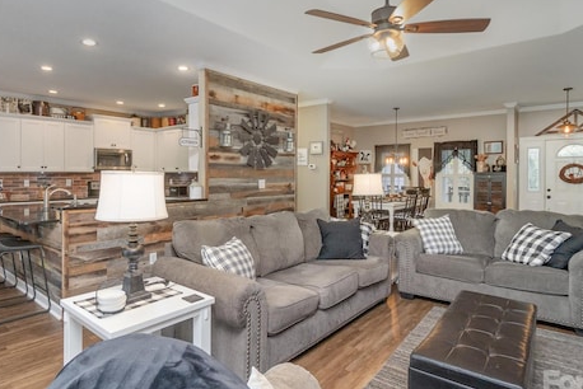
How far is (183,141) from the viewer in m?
4.01

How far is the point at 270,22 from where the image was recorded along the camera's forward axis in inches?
136

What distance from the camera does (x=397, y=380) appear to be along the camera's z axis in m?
2.45

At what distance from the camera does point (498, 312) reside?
8.30 feet

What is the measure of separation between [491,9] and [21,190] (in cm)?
682

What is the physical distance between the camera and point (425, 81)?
5264mm

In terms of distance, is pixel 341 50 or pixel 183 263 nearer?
pixel 183 263

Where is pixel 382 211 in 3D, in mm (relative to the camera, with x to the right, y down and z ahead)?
(1606, 288, 6645)

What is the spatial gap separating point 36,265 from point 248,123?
9.43 feet

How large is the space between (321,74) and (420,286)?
2843 millimetres

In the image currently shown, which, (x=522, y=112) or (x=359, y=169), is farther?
(x=359, y=169)

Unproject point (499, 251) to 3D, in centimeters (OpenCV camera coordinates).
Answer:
(215, 58, 398)

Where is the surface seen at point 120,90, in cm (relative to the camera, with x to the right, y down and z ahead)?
(-270, -164, 544)

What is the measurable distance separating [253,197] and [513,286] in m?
2.94

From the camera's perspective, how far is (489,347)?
204 cm

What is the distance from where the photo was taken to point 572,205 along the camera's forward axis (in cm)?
719

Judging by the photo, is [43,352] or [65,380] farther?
[43,352]

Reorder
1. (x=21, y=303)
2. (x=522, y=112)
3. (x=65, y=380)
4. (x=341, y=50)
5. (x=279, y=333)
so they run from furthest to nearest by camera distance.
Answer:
1. (x=522, y=112)
2. (x=341, y=50)
3. (x=21, y=303)
4. (x=279, y=333)
5. (x=65, y=380)

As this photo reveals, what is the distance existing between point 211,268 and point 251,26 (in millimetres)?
2302

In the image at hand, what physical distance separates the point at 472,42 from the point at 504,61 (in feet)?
2.34

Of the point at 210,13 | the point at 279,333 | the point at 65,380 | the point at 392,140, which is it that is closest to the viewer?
the point at 65,380

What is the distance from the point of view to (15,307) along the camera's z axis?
3501 mm

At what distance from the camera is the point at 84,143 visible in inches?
238
